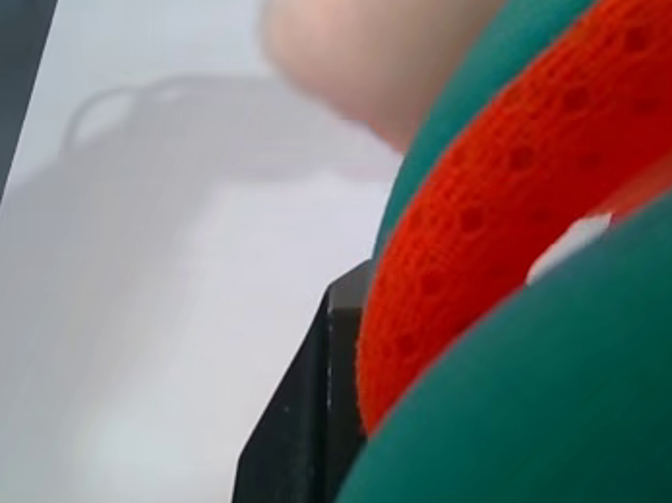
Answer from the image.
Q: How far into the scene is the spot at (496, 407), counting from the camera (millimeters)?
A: 62 millimeters.
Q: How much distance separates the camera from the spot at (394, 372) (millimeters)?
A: 68 millimeters.
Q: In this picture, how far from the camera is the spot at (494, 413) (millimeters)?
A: 62 millimeters.
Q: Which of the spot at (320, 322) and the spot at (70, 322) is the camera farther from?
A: The spot at (70, 322).
